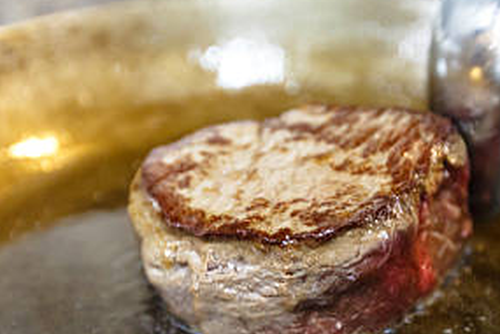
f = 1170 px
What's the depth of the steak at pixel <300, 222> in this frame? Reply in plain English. From where the picture was taken, the steak at pixel <300, 222> is about 29 cm away.
